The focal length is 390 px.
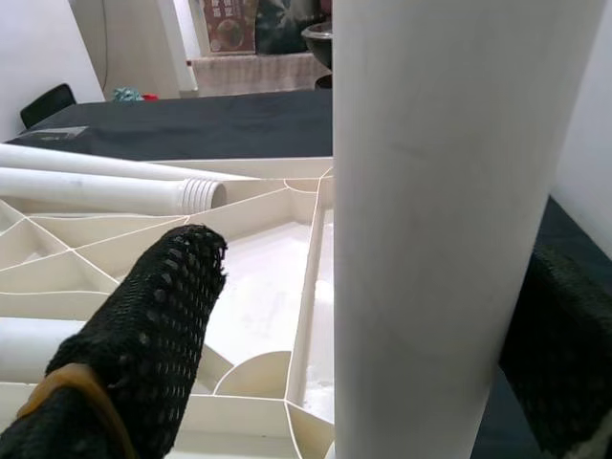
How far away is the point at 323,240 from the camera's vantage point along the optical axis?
0.297 meters

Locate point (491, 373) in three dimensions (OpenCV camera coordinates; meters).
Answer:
(0.035, 0.028, 0.072)

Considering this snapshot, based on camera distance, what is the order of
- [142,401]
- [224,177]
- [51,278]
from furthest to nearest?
[224,177], [51,278], [142,401]

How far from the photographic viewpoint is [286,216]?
0.326 m

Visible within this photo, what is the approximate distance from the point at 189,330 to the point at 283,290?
188mm

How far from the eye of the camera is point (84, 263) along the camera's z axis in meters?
0.265

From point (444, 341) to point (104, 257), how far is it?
271mm

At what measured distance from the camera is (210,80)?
1102 mm

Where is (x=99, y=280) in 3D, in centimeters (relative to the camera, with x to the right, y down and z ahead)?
(-14.2, 3.7, 26.1)

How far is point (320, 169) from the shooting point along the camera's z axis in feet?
1.205

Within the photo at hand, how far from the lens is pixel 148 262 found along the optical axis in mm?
74

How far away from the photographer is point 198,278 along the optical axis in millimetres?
80

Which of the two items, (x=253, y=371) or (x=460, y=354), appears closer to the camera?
(x=460, y=354)

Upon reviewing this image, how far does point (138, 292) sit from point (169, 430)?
0.024 meters

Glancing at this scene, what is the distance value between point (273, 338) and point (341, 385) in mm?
147

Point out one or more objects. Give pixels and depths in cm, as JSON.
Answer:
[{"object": "loose leg", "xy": [105, 188], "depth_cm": 33.0}, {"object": "ribbed tabletop", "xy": [259, 295], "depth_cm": 25.5}, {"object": "white leg", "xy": [445, 221], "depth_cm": 5.2}]

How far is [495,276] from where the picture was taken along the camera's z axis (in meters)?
0.057
